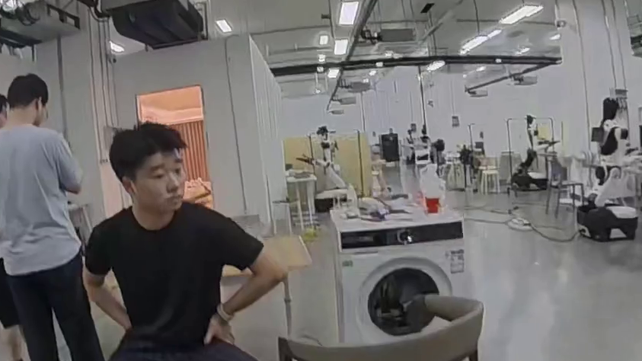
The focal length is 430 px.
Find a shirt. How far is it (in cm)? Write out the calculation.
Position in the image: (169, 271)
Edges: (95, 228), (218, 306)
Apparent size = √((218 − 95)² + (306 − 228)²) = 146 px
True size ≈ 49.1 cm
Depth = focal length × true size / apparent size = 430 × 49.1 / 146 = 144.6 cm
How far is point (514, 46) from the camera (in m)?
6.858
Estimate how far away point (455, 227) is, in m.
1.864
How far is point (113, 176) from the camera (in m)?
6.500
